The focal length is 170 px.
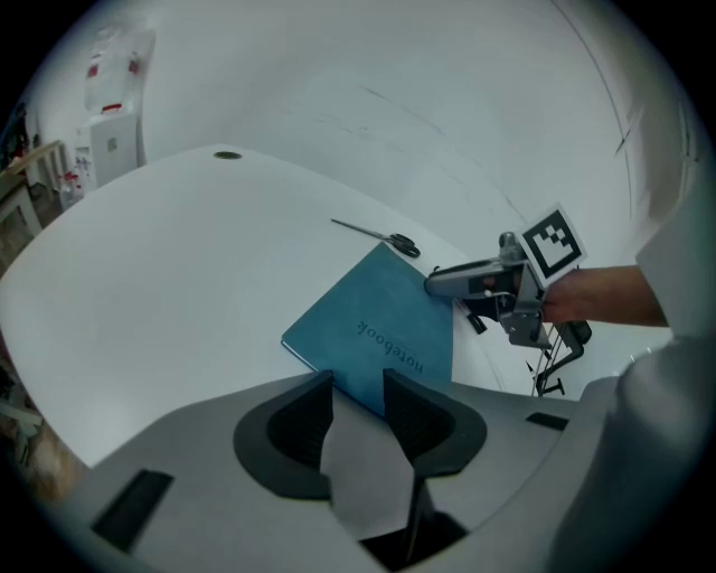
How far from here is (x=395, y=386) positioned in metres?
0.086

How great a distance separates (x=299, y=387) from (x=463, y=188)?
84.9 centimetres

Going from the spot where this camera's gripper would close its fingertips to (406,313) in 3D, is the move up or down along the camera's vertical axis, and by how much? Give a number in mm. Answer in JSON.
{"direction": "up", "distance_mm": 27}

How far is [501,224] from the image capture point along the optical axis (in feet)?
2.214

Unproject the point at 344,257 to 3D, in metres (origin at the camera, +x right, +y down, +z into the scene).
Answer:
(-0.017, -0.037, 0.216)

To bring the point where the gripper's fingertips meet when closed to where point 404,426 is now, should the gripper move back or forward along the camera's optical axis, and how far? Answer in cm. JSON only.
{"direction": "back", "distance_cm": 3.7}

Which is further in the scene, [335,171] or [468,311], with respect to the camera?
[335,171]

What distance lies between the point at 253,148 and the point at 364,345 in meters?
0.814

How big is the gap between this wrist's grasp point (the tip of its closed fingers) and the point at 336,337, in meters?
0.032

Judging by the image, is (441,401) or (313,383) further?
(313,383)

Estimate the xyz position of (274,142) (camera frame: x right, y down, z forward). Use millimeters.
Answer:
(-316, -551, 490)

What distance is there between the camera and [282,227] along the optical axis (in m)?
0.201

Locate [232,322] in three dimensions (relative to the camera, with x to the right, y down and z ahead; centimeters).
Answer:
(-9.2, 2.7, 10.7)

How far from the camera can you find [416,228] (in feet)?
1.543

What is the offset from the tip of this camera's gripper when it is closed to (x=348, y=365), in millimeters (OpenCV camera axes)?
(-14, 3, 5)

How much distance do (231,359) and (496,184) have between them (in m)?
0.978

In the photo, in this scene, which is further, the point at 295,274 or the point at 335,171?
the point at 335,171

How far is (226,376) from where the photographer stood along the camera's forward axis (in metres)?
0.084

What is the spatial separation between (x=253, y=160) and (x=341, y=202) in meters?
0.247

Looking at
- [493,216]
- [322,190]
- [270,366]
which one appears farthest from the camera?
[493,216]

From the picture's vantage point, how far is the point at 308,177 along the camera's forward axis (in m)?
0.368

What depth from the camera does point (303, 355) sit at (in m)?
0.122

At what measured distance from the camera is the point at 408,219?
50.2 centimetres

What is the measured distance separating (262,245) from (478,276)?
0.245 metres

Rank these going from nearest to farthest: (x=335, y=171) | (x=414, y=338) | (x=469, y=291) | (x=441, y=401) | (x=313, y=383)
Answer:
(x=441, y=401)
(x=313, y=383)
(x=414, y=338)
(x=469, y=291)
(x=335, y=171)

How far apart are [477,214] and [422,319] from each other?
79.2 cm

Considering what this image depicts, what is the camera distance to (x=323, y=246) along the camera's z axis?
0.213 meters
